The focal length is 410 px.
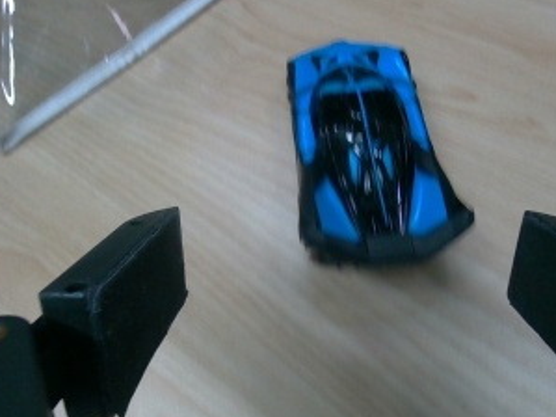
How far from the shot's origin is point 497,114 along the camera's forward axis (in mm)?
218

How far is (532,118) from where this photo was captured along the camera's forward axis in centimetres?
21.4

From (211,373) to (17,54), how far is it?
0.876ft

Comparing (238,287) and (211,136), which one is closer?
(238,287)

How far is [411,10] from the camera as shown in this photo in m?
0.275

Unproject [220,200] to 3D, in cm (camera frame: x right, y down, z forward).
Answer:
(-2.9, -0.4, 21.0)

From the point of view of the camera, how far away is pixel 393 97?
0.195 metres

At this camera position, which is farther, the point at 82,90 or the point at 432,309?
the point at 82,90

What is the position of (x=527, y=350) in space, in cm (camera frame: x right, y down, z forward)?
(10.0, 5.7, 15.4)

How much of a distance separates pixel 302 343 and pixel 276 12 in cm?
23.1

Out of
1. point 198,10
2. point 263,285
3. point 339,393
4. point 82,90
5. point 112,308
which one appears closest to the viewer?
point 112,308

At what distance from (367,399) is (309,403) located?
2.2cm

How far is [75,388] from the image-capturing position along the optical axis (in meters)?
0.067

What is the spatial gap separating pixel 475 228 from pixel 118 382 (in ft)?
0.549

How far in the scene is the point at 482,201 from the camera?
0.626 ft

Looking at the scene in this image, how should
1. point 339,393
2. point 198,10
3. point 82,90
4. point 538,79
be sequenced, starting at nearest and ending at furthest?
point 339,393, point 538,79, point 82,90, point 198,10

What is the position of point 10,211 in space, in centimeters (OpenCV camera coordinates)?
(-14.1, 0.2, 22.2)

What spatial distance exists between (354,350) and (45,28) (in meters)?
0.314

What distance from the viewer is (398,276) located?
177 millimetres

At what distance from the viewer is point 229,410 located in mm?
157

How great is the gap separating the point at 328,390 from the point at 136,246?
112mm

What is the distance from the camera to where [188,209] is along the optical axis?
0.686 ft
